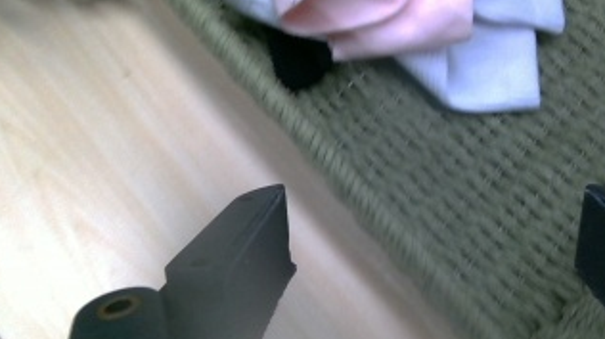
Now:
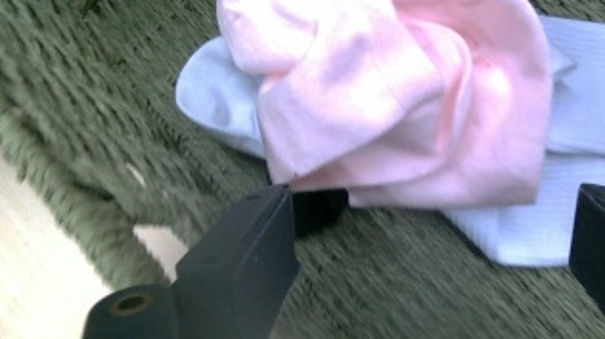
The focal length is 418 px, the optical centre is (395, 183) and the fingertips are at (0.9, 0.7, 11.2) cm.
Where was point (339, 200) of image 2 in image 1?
[325, 60]
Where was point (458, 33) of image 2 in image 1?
out of view
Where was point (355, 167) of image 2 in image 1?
[334, 12]
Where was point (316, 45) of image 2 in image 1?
out of view
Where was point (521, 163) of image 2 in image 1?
out of view
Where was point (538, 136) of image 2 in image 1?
out of view
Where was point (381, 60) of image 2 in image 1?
out of view
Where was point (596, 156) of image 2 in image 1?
[522, 26]
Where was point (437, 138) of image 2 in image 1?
out of view
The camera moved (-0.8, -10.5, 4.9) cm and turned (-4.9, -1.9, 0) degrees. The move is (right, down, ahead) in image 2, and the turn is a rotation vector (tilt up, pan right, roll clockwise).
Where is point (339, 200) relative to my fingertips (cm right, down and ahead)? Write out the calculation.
Match in image 1: (325, 60)
Lens distortion: small
With the camera's turn undone = (325, 60) rotated by (4.9, 1.9, 0) degrees = (337, 21)
Parallax in y = 21 - 200 = -179 px
Pixels from centre = 21 - 183 = -162 px
Depth = (focal length * move down - pixels from centre * move ahead) / parallax = (418 * (-10.5) - (-162) * 4.9) / (-179) = (-4389 - (-793.8)) / (-179) = -3595.2 / (-179) = 20.1 cm
Right of the camera = (x - centre x) * depth / focal length = (339 - 395) * 20.1 / 418 = -2.7 cm
Down from the camera = (y - centre y) * depth / focal length = (200 - 183) * 20.1 / 418 = 0.8 cm
From the fingertips = (right, down, depth) - fingertips = (-2.7, 0.8, 20.1) - (0.9, 0.7, 11.2) = (-3.6, 0.1, 8.9) cm
Would closing now pinch that exact spot? no
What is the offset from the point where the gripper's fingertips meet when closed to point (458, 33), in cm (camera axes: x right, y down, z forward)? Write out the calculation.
Match in image 1: out of view, so can't triangulate
Estimated depth ≈ 16.2 cm
Right of the camera = (x - centre x) * depth / focal length = (458 - 395) * 16.2 / 418 = 2.4 cm
Down from the camera = (y - centre y) * depth / focal length = (33 - 183) * 16.2 / 418 = -5.8 cm
From the fingertips = (right, down, depth) - fingertips = (2.4, -5.8, 16.2) - (0.9, 0.7, 11.2) = (1.5, -6.5, 5.0) cm
Would closing now pinch that exact spot? no
